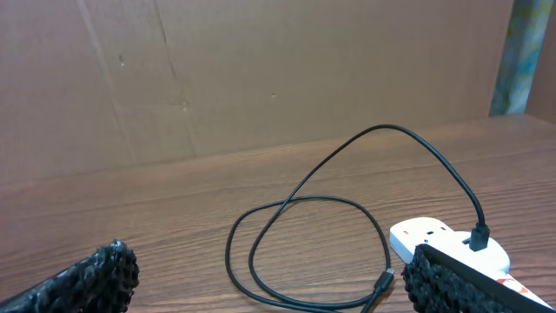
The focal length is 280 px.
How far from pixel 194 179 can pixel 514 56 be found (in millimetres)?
708

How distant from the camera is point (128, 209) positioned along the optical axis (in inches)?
19.10

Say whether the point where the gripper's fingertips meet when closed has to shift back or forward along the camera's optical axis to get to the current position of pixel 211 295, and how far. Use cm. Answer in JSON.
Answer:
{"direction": "forward", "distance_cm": 21.0}

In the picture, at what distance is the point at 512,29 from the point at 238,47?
0.56 m

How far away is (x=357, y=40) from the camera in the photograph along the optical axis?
0.56 metres

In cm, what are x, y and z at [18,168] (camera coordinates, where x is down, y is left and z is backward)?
(3.0, 59.4, -64.6)

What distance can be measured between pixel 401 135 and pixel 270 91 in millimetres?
292

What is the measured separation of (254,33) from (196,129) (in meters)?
0.23

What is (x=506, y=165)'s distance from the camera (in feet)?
1.46

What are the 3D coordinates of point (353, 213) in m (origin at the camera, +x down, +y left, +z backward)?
(0.081, -0.109, -0.394)

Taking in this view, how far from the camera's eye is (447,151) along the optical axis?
1.676 feet

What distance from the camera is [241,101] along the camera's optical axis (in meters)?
0.60

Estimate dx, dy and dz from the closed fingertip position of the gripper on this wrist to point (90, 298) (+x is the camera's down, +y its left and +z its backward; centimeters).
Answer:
(0.2, 4.7, 2.3)

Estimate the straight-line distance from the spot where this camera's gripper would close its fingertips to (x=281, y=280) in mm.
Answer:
238

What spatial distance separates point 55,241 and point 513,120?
0.88m

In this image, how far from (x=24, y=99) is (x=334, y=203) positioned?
66.0cm

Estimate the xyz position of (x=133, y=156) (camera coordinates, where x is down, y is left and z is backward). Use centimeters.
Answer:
(0.2, 32.4, -64.1)

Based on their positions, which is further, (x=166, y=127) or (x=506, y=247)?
(x=166, y=127)

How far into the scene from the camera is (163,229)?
1.373 feet

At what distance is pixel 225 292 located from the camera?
0.30 meters

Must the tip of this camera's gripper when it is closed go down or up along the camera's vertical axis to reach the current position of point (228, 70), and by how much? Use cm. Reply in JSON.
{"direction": "up", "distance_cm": 20.6}

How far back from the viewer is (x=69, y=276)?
0.07m

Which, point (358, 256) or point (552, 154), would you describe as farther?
point (552, 154)

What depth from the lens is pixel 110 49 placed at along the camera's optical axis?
21.66 inches

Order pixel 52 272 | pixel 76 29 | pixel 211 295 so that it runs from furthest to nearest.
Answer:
pixel 76 29 → pixel 52 272 → pixel 211 295

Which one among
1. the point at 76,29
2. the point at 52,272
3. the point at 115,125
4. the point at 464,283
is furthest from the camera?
the point at 115,125

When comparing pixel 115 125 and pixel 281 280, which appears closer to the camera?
pixel 281 280
